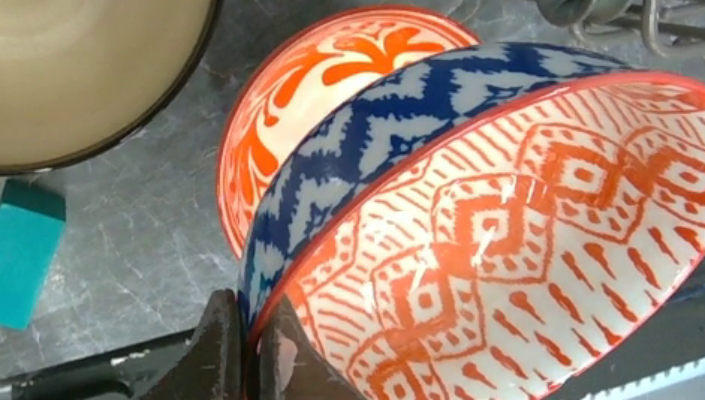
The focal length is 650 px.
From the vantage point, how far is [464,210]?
7.30 inches

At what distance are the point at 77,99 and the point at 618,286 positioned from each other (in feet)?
0.55

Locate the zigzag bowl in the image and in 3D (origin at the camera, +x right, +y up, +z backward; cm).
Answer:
(515, 267), at (4.5, -1.9, -18.9)

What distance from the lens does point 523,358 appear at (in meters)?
0.19

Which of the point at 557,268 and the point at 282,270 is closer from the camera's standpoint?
the point at 282,270

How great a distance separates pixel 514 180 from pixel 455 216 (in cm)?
1.8

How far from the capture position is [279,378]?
9.0 centimetres

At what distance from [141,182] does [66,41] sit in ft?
0.22

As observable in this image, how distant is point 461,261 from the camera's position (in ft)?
0.62

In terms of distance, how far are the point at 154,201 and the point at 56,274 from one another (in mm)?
53

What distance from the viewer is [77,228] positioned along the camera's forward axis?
0.26m

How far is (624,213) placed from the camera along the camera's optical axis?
175 mm

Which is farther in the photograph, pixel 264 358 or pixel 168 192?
pixel 168 192

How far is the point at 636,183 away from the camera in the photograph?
0.556 feet

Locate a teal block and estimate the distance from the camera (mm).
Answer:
(14,253), 227 mm

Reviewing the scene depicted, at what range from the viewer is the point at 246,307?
0.12m

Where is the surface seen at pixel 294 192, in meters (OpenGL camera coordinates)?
(-0.011, 0.001, -0.114)

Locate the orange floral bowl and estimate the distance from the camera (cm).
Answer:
(307,86), 20.2 cm

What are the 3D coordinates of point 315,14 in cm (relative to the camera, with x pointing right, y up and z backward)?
(-1.6, 7.5, -26.6)

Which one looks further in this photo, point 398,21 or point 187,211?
point 187,211
